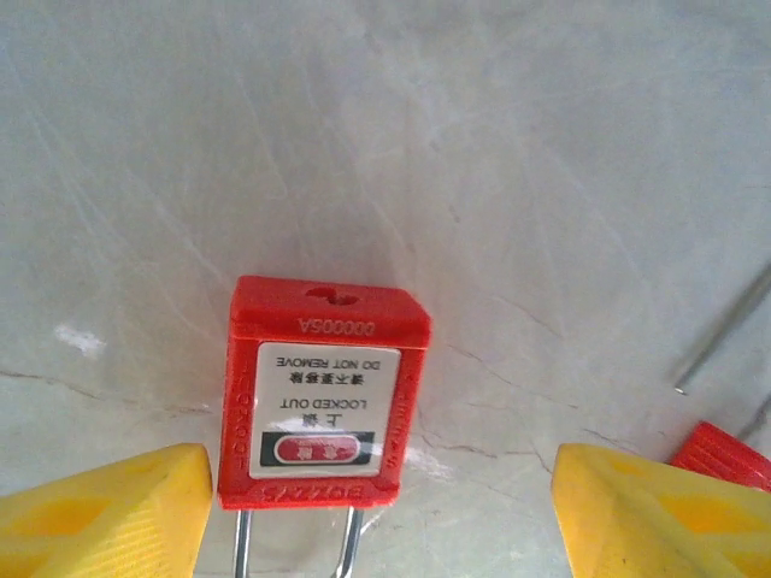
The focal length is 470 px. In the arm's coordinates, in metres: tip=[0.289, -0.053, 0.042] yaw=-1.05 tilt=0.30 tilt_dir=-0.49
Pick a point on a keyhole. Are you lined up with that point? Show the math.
Keyhole: at (328, 294)
Going straight down, the gripper lands at: (374, 449)
Error right in the image: about -0.006 m
Error up in the image: about 0.030 m
Image right, in the arm's axes = (cos(yaw), sin(yaw)) = (cos(-1.05), sin(-1.05)) = (0.498, -0.867)
Image up, in the arm's axes = (-sin(yaw), cos(yaw)) = (0.867, 0.498)
Move = error right * image right + error up * image up = -0.006 * (0.498, -0.867) + 0.030 * (0.867, 0.498) = (0.023, 0.020) m
Target = tip + move = (0.289, -0.053) + (0.023, 0.020) = (0.312, -0.033) m
Distance to move = sqrt(0.023^2 + 0.020^2) = 0.030 m
Lined up (within 0.02 m)? 0.030 >= 0.02, so no
